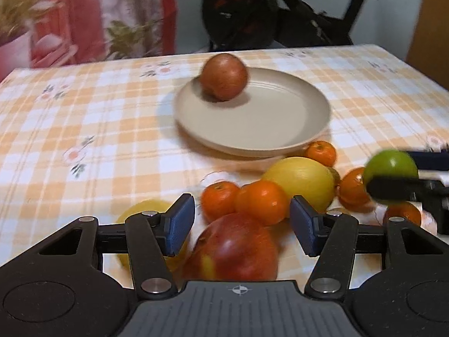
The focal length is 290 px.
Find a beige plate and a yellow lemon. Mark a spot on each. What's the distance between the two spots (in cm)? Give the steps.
Beige plate: pixel (279, 112), depth ≈ 37.8 cm
Yellow lemon: pixel (303, 176), depth ≈ 22.6 cm
Difference in the image plane ≈ 6.2 cm
Depth difference = 37.8 - 22.6 = 15.2 cm
Straight-line distance = √(difference in the image plane² + depth difference²) = √(6.2² + 15.2²) = 16.4 cm
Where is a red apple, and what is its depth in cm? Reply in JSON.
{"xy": [237, 249], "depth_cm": 16.3}
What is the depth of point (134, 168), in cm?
29.0
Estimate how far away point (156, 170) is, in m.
0.291
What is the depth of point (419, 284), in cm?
5.3
